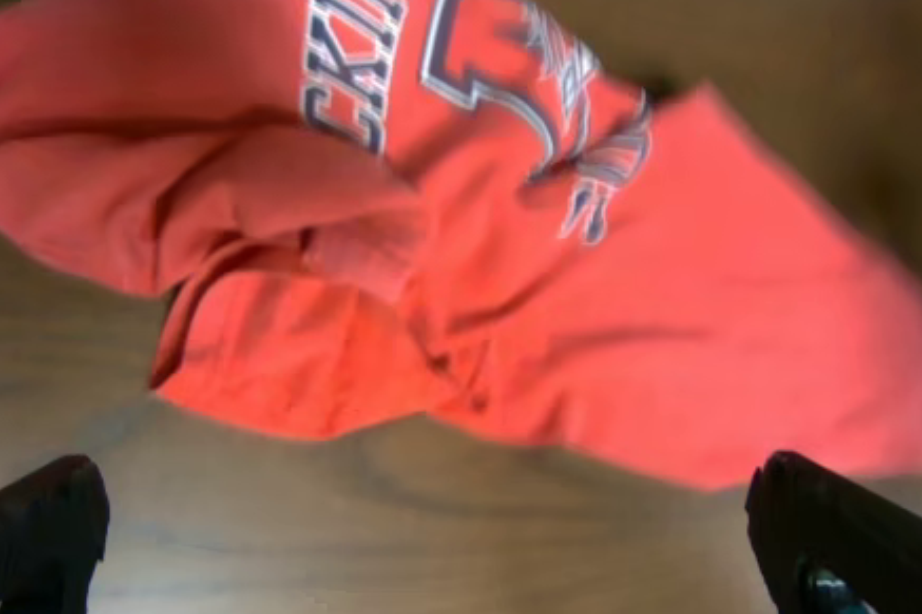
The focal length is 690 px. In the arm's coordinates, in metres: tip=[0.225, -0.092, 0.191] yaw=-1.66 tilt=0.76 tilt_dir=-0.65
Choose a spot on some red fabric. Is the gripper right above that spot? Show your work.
Red fabric: at (279, 121)
Spot straight below the gripper: (196, 405)
Gap right in the picture ≈ 0.026 m
Gap up in the picture ≈ 0.122 m
Picture right, in the arm's axes = (cos(yaw), sin(yaw)) = (cos(-1.66), sin(-1.66)) = (-0.089, -0.996)
Picture up, in the arm's axes = (-sin(yaw), cos(yaw)) = (0.996, -0.089)
Move = gap right * picture right + gap up * picture up = 0.026 * (-0.089, -0.996) + 0.122 * (0.996, -0.089) = (0.119, -0.037) m
Target = tip + move = (0.225, -0.092) + (0.119, -0.037) = (0.344, -0.129) m
Length of the move = sqrt(0.119^2 + (-0.037)^2) = 0.125 m
Lined up (within 0.02 m)? 0.125 >= 0.02, so no
